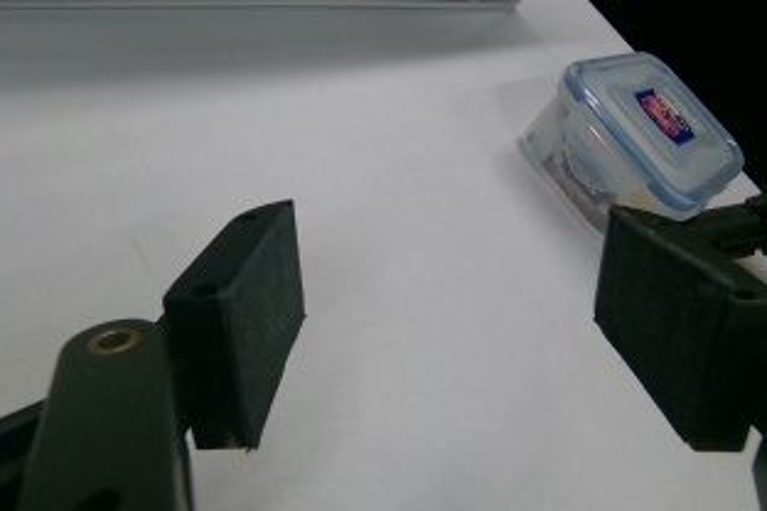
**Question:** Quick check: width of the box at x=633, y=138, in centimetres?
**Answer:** 9.4

